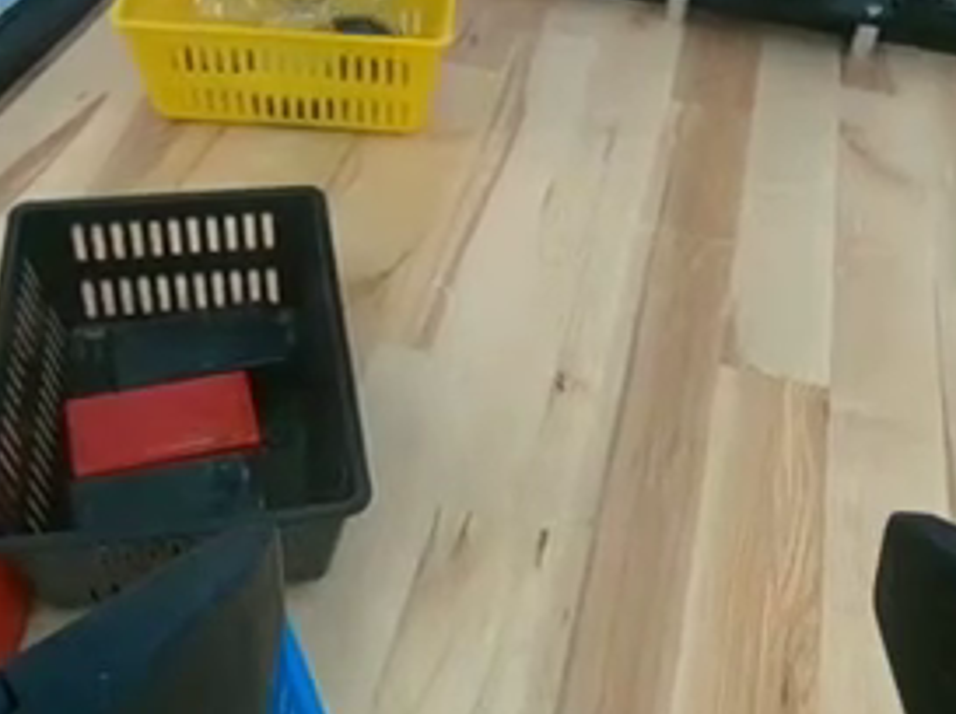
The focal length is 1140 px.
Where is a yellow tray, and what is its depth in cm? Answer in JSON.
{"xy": [246, 75], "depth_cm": 52.2}
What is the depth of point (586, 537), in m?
0.39
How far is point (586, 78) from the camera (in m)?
0.60
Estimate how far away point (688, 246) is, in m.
0.50
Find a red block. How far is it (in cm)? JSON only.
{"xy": [183, 421], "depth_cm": 38.6}
